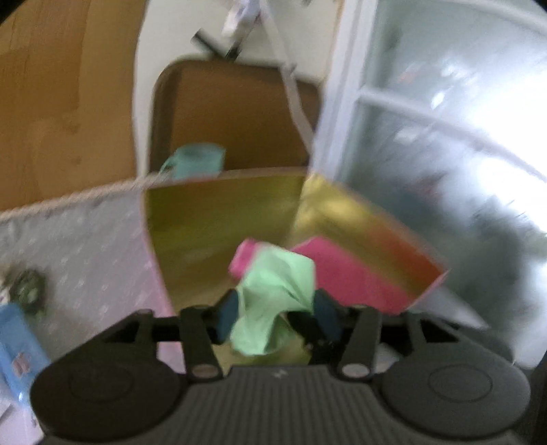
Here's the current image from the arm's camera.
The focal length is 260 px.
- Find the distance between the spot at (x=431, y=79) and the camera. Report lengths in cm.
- About 33.1 centimetres
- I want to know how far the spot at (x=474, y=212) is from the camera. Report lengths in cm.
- About 34.4 centimetres
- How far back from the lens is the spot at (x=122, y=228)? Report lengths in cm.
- About 33.0 centimetres
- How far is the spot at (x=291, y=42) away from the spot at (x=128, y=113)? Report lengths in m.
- About 0.331 metres
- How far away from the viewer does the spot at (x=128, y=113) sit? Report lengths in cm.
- About 30.3 centimetres
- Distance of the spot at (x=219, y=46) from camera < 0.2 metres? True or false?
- False
